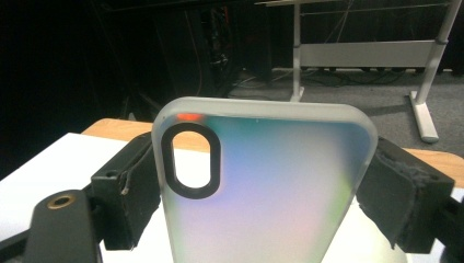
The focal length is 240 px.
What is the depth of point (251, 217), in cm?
8.4
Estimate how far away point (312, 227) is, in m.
0.085
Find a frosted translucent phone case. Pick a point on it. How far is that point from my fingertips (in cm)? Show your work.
Where the fingertips would meet: at (250, 144), depth ≈ 11.2 cm
Frosted translucent phone case: at (292, 149), depth ≈ 6.9 cm
Forward = object depth − fingertip depth = 6.9 − 11.2 = -4.3 cm
Right of the fingertips ≈ 0.9 cm
Down from the fingertips ≈ -0.1 cm
Total distance = √(forward² + right² + down²) = √((-4.3)² + 0.9² + (-0.1)²) = 4.4 cm
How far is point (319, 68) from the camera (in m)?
2.077
